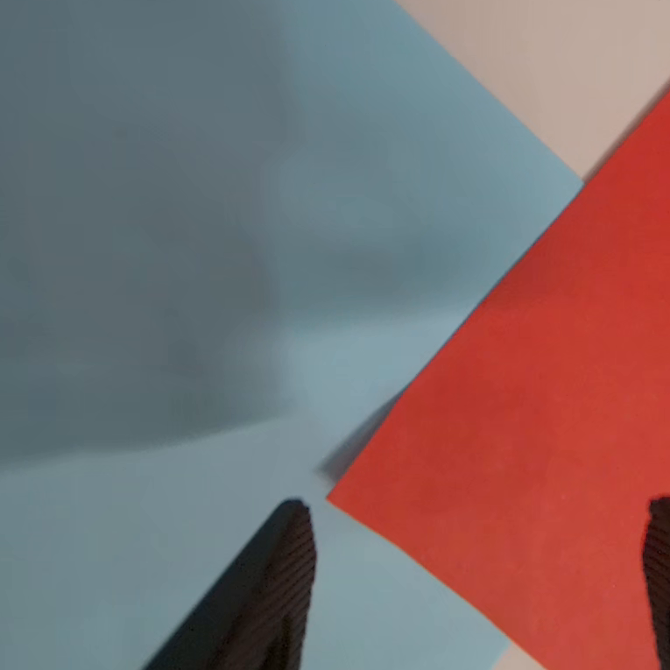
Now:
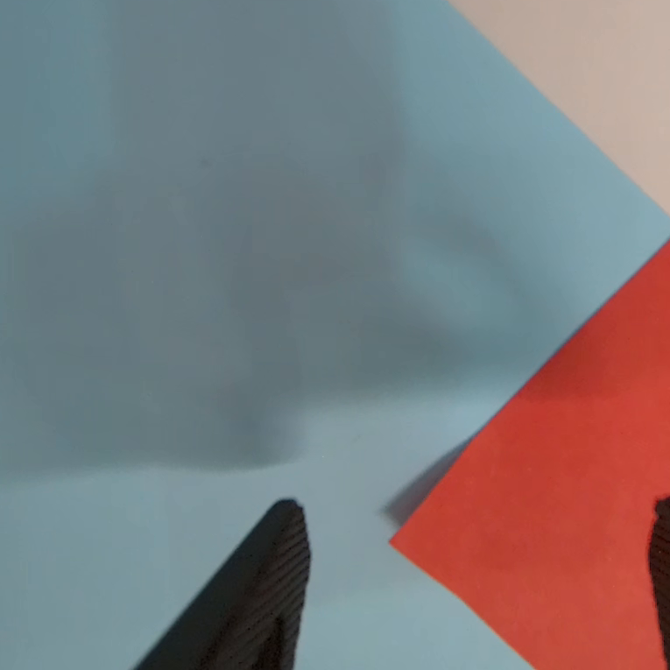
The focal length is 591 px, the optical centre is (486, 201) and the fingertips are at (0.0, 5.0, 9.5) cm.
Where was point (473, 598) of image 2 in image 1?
[408, 543]
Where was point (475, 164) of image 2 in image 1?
[393, 127]
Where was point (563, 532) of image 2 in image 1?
[491, 472]
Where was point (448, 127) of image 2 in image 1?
[366, 92]
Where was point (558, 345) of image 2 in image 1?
[480, 298]
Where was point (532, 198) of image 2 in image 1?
[450, 159]
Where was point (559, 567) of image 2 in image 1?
[488, 505]
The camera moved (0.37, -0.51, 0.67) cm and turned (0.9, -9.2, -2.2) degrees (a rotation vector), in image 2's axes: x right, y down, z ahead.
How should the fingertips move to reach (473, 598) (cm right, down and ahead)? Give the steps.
In image 1: (408, 543)
Lens distortion: small
With the camera's turn undone = (408, 543) rotated by (-0.9, 9.2, 2.2) degrees = (490, 551)
Disparity in y = 551 - 598 = -47 px
Pixels from centre = 551 - 201 = 350 px
Depth = (focal length × move down - pixels from centre × move ahead) / disparity = (591 × (-0.51) - 350 × 0.67) / (-47) = (-301.41 - 234.5) / (-47) = -535.91 / (-47) = 11.4 cm
Right of the camera ≈ -0.3 cm
Down from the camera ≈ 7.2 cm
Offset = (right, down, depth) - fingertips = (-0.3, 7.2, 11.4) - (0.0, 5.0, 9.5) = (-0.3, 2.2, 1.9) cm
Would closing now pinch that exact spot? no
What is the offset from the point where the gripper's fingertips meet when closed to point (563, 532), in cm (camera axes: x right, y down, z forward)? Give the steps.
In image 1: (491, 472)
Lens distortion: small
With the camera's turn undone = (491, 472) rotated by (-0.9, 9.2, 2.2) degrees = (576, 489)
Disparity in y = 489 - 532 = -43 px
Pixels from centre = 489 - 201 = 288 px
Depth = (focal length × move down - pixels from centre × move ahead) / disparity = (591 × (-0.51) - 288 × 0.67) / (-43) = (-301.41 - 192.96) / (-43) = -494.37 / (-43) = 11.5 cm
Right of the camera ≈ 1.5 cm
Down from the camera ≈ 6.0 cm
Offset = (right, down, depth) - fingertips = (1.5, 6.0, 11.5) - (0.0, 5.0, 9.5) = (1.5, 1.0, 2.0) cm
Would closing now pinch that exact spot? maybe
